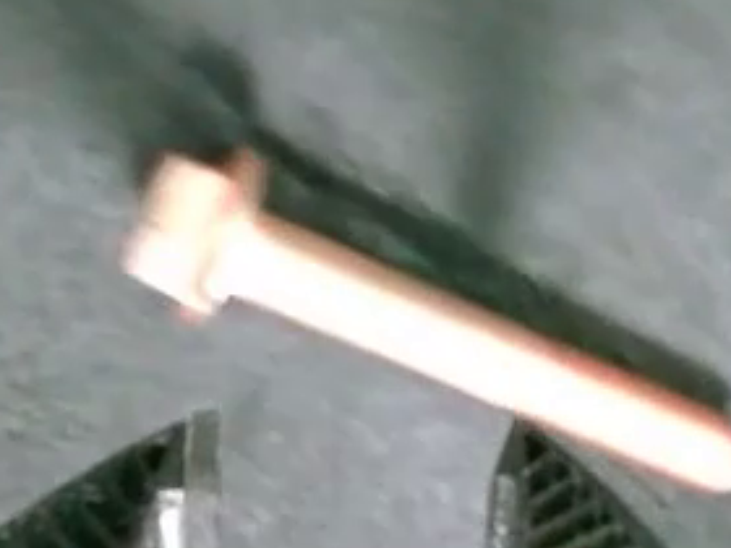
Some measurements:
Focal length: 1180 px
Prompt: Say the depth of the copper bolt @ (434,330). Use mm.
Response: 140 mm

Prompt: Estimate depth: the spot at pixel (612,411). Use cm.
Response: 14 cm

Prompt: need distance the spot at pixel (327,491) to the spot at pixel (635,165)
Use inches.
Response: 2 in

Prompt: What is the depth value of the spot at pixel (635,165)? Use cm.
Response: 13 cm

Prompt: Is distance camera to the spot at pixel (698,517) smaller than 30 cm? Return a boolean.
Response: true

